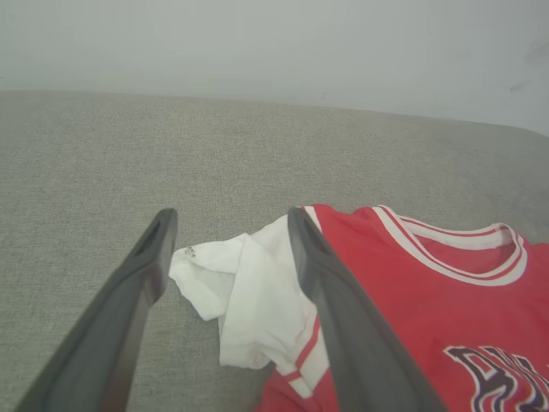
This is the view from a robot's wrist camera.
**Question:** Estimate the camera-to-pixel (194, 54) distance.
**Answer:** 19.1 in

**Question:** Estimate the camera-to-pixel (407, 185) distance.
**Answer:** 13.3 in

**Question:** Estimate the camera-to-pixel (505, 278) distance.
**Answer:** 10.3 in

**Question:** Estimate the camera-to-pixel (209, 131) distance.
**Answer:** 13.2 in

